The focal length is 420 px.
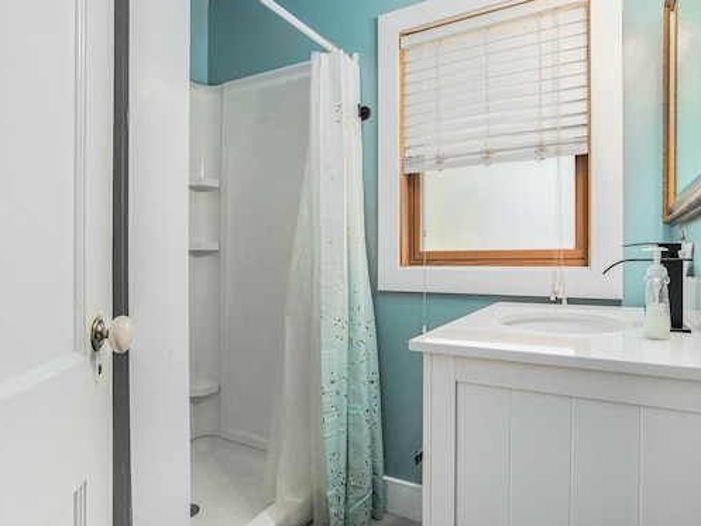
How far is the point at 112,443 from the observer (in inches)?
26.1

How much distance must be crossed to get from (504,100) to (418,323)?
2.83 ft

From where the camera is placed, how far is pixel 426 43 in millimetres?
1608

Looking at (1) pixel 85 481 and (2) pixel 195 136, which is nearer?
(1) pixel 85 481

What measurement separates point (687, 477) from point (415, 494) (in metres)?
1.16

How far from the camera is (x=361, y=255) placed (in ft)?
5.18

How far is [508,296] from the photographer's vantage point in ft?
4.82

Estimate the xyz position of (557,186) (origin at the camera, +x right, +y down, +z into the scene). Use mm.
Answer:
(726, -266, 1463)

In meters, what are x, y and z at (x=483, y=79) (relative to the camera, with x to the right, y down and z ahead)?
(0.48, -0.66, 1.51)

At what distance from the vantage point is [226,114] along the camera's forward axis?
2114mm

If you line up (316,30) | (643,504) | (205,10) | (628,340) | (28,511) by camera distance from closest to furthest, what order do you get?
(28,511), (643,504), (628,340), (316,30), (205,10)

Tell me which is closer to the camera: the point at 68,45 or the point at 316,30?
the point at 68,45

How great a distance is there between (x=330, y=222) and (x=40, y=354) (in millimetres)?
1076

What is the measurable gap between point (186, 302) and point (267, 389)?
116cm

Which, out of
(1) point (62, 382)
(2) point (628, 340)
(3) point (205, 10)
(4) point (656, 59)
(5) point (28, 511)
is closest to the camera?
(5) point (28, 511)

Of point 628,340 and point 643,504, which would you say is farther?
point 628,340

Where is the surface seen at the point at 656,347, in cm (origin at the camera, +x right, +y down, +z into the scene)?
(56, 16, 76)

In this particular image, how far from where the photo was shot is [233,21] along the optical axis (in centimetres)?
216

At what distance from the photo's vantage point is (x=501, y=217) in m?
1.57

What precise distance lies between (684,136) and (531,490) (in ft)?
2.90

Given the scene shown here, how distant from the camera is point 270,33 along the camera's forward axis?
2.03m

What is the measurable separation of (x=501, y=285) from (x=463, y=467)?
802mm

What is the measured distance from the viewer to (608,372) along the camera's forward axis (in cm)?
68
